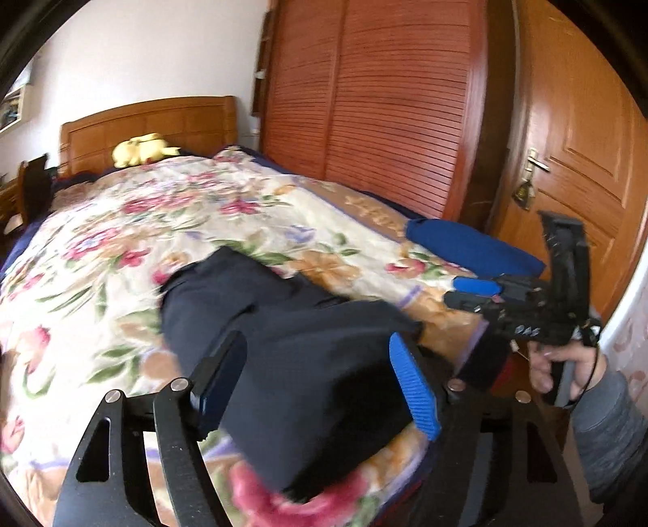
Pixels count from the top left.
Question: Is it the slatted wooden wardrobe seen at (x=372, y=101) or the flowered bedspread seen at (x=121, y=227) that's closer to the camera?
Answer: The flowered bedspread

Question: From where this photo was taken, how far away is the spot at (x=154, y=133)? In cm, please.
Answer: 122.1 cm

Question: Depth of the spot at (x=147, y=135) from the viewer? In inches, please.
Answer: 46.8 in

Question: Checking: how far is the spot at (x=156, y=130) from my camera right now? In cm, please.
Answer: 129.7 cm

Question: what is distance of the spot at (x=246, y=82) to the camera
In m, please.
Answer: 1.597 m

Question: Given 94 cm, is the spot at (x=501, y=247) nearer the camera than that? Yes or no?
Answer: Yes

